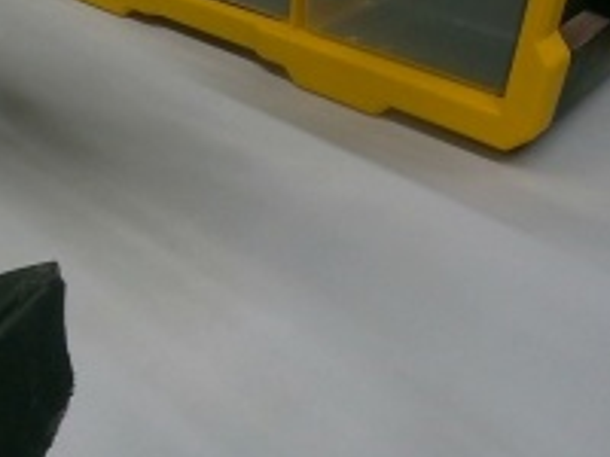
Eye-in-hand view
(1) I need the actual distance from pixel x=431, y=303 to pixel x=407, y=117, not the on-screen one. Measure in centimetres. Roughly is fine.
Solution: 13 cm
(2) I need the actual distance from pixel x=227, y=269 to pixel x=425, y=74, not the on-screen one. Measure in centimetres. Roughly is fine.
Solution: 14 cm
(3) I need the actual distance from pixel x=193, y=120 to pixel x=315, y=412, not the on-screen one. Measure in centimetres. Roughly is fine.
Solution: 18 cm
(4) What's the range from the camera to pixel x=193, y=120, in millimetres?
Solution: 318 mm
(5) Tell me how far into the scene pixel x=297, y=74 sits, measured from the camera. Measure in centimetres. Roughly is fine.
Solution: 35 cm
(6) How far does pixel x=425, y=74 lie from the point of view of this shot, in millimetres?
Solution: 309 mm
